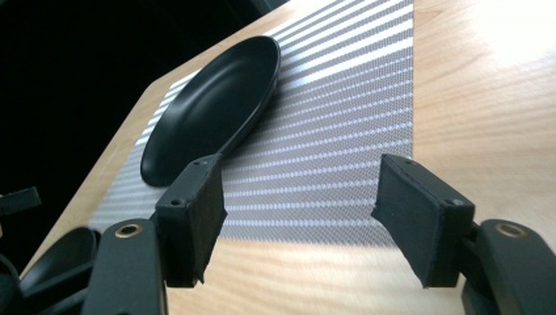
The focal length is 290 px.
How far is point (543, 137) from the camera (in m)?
0.127
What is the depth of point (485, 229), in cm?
6.5
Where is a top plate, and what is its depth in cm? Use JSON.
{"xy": [209, 118], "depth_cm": 35.1}
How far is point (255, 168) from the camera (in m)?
0.246
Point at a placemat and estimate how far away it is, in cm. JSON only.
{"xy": [299, 172], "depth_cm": 21.0}
